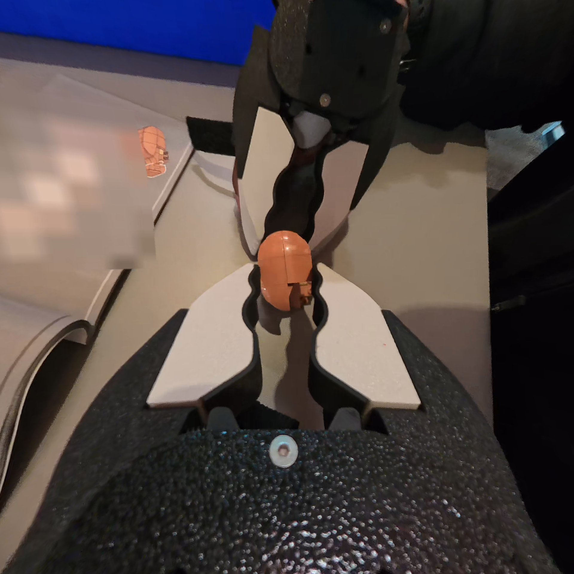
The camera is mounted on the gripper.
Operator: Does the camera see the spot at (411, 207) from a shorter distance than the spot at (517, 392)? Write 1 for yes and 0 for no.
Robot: 0
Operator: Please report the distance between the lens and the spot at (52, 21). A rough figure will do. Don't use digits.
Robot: twenty centimetres
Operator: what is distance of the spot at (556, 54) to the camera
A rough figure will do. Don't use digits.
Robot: twenty-one centimetres
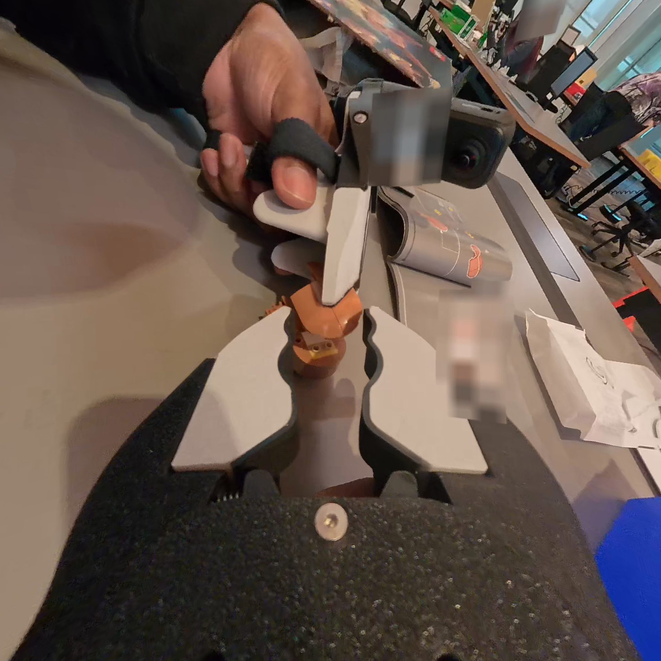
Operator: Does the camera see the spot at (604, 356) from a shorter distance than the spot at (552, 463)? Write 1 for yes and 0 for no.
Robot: 0
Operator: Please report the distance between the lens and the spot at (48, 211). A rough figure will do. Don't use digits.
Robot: sixteen centimetres
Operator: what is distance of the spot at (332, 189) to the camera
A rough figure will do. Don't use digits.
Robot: fourteen centimetres
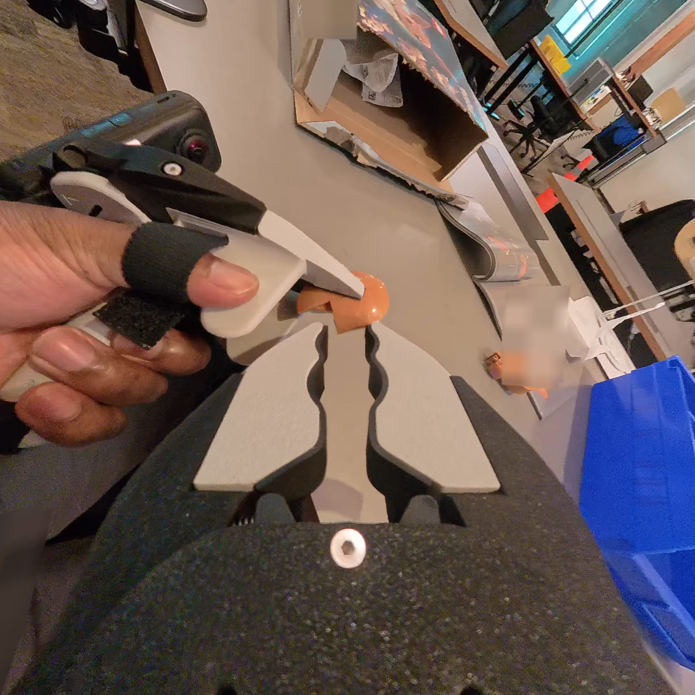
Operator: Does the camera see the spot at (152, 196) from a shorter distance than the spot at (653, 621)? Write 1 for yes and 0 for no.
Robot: 1
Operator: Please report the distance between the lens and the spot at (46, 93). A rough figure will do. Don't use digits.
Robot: ninety-nine centimetres
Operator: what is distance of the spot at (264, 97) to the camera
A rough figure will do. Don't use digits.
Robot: thirty centimetres
